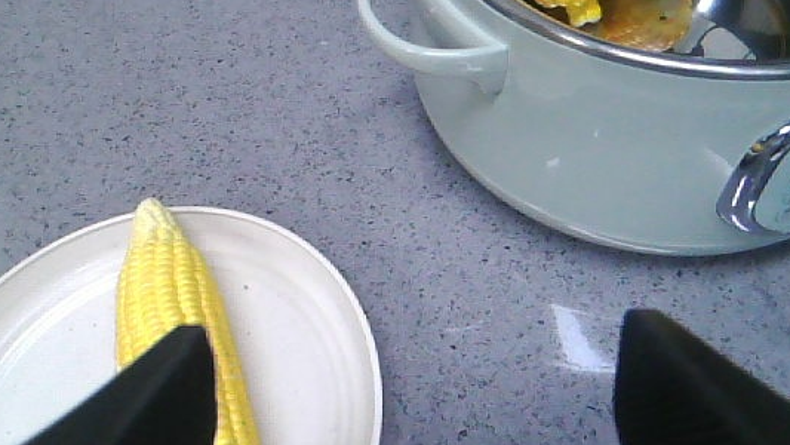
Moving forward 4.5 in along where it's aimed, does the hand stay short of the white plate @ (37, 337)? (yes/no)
yes

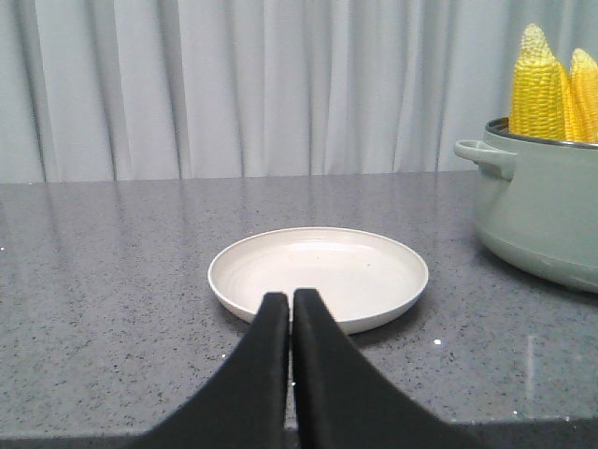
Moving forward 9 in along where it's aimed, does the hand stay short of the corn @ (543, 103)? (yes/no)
yes

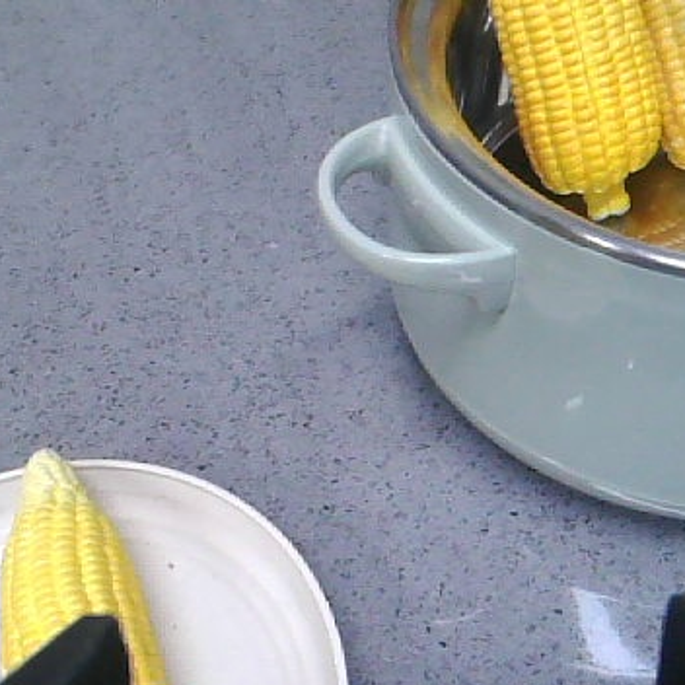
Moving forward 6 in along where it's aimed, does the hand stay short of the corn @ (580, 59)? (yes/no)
yes

